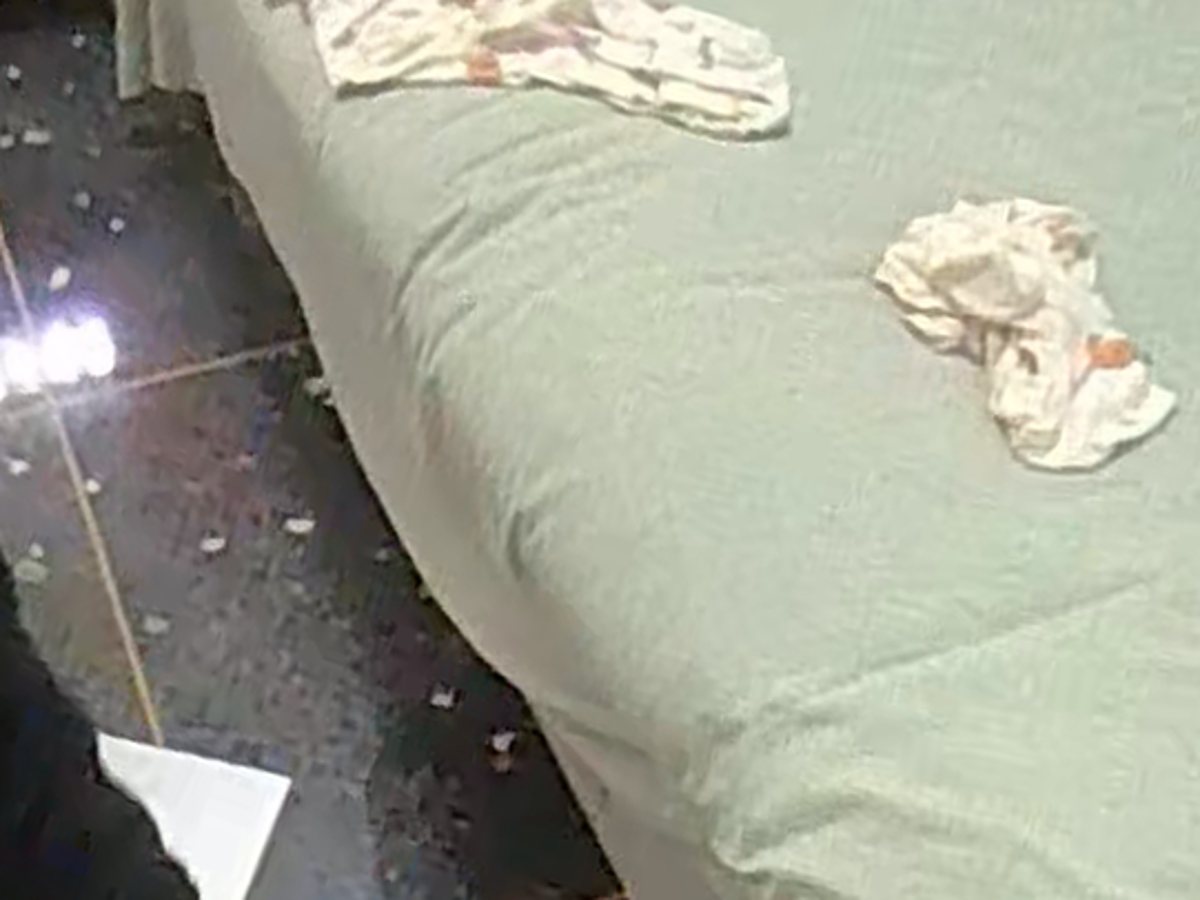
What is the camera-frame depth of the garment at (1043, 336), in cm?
103.4
